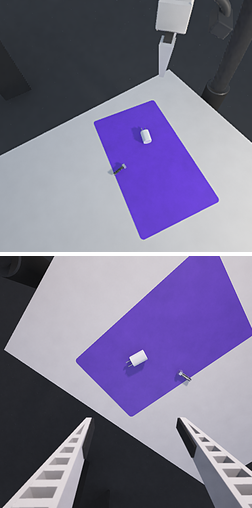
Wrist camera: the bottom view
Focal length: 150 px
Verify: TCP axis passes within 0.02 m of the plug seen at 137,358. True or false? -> False
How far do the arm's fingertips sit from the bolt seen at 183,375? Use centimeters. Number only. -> 34.5
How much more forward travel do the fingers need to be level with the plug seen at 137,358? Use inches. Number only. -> 11.1
